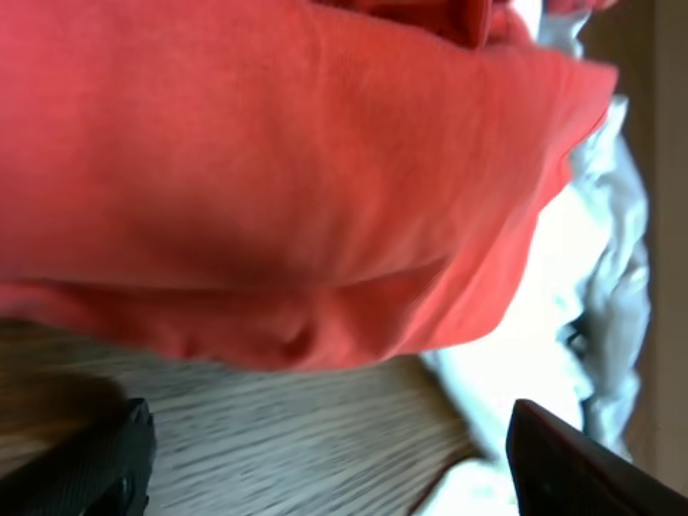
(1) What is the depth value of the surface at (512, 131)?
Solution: The depth is 10.9 centimeters.
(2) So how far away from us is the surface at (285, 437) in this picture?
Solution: I'd say 13.2 centimeters.
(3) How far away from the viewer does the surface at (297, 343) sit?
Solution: Close to 10.8 centimeters.
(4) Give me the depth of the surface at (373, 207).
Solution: I'd estimate 8.5 centimeters.
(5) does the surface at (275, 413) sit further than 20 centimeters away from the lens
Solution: no
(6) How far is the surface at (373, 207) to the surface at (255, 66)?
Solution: Somewhere around 3.1 centimeters.
